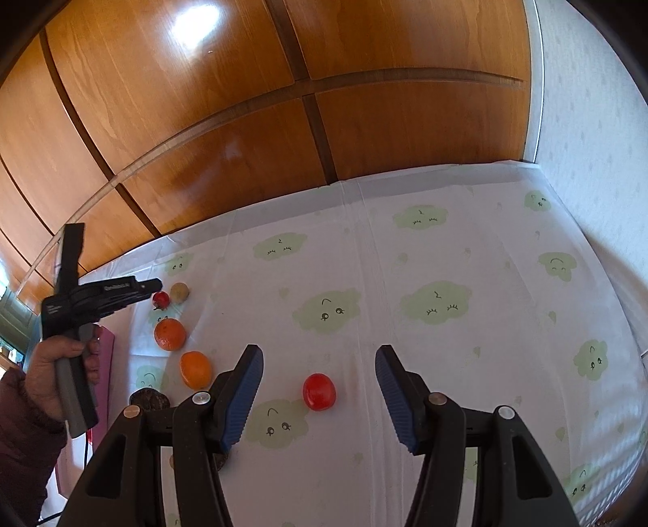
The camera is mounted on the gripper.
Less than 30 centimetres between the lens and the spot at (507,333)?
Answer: yes
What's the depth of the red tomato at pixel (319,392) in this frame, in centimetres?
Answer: 18.0 centimetres
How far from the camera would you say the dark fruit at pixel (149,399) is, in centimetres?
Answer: 20.0 centimetres
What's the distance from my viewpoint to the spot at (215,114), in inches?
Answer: 10.9 inches
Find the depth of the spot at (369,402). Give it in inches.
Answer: 7.2 inches
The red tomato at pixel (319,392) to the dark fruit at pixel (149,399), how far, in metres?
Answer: 0.187 metres
